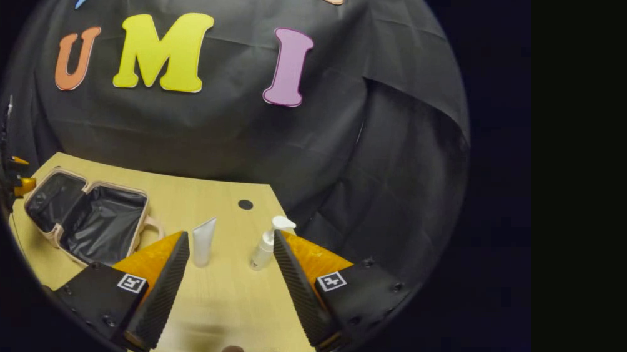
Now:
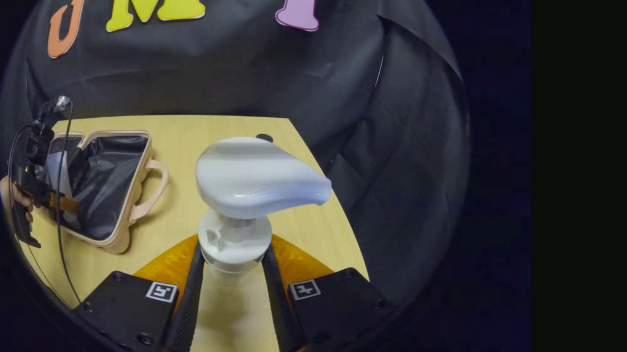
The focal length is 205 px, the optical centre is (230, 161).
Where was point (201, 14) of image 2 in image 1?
[198, 89]
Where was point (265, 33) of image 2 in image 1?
[252, 111]
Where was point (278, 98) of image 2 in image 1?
[261, 166]
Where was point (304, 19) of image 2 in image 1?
[289, 96]
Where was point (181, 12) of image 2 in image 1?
[181, 85]
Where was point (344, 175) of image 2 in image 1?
[321, 230]
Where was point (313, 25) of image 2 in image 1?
[297, 100]
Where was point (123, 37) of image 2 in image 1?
[127, 96]
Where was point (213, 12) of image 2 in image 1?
[209, 88]
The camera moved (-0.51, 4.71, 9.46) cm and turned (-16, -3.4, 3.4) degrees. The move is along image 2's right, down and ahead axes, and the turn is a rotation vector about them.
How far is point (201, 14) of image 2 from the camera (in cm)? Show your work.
Same point in image 1: (198, 89)
Lens distortion: too large to triangulate
Estimated depth: about 47.9 cm
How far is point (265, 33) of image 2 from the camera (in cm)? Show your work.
Same point in image 1: (252, 111)
Lens distortion: too large to triangulate
Estimated depth: about 54.4 cm
